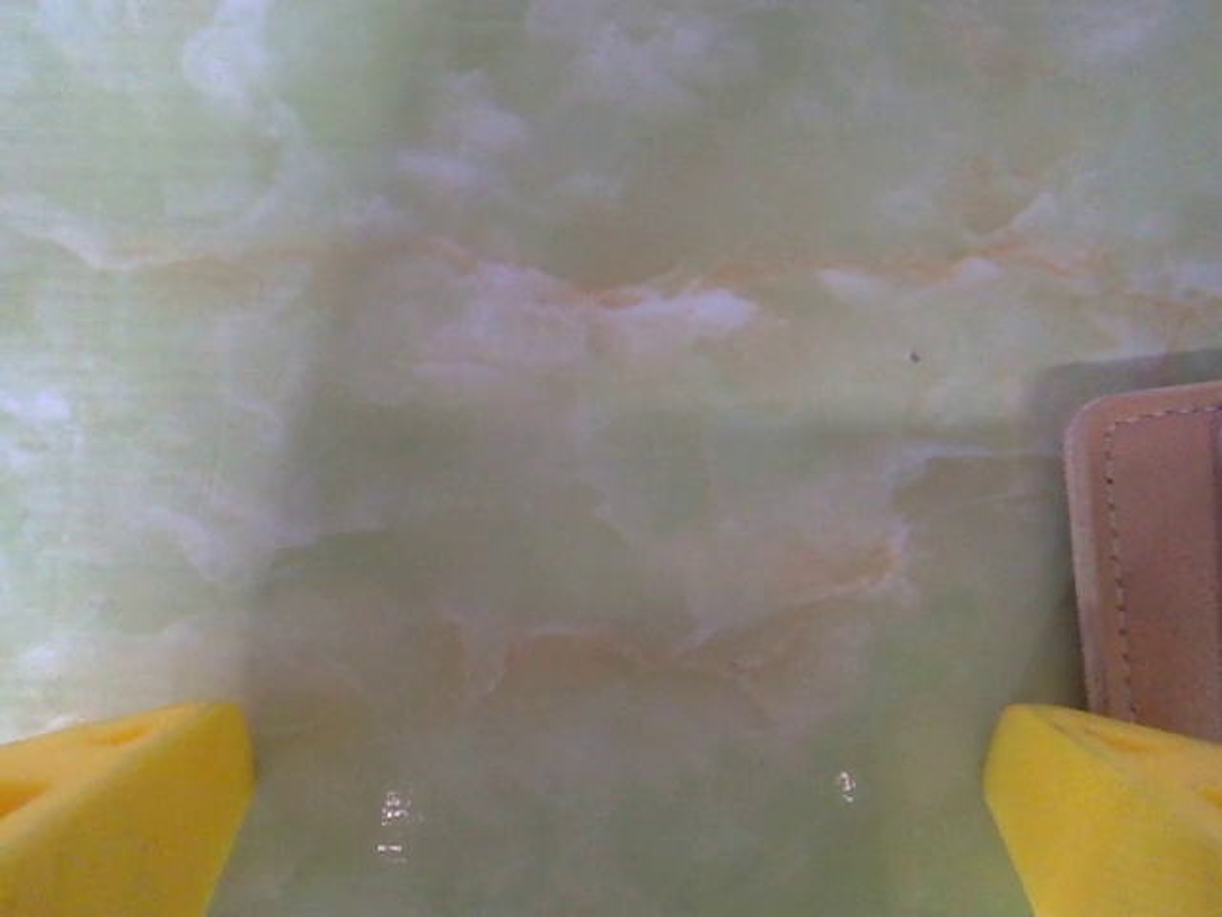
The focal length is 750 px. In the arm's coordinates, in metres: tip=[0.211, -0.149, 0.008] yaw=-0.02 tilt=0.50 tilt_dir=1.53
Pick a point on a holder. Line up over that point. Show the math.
Holder: at (1152, 554)
Going straight down, the gripper lands at: (619, 692)
Offset right in the picture ≈ 0.066 m
Offset up in the picture ≈ 0.018 m
Picture right, in the arm's axes = (cos(yaw), sin(yaw)) = (cos(-0.02), sin(-0.02)) = (1.000, -0.020)
Picture up, in the arm's axes = (-sin(yaw), cos(yaw)) = (0.020, 1.000)
Move = offset right × picture right + offset up × picture up = 0.066 × (1.000, -0.020) + 0.018 × (0.020, 1.000) = (0.066, 0.017) m
Target = tip + move = (0.211, -0.149) + (0.066, 0.017) = (0.277, -0.132) m
Distance to move = √(0.066² + 0.017²) = 0.068 m
Lined up before moving (within 0.02 m)? 0.068 ≥ 0.02, so no
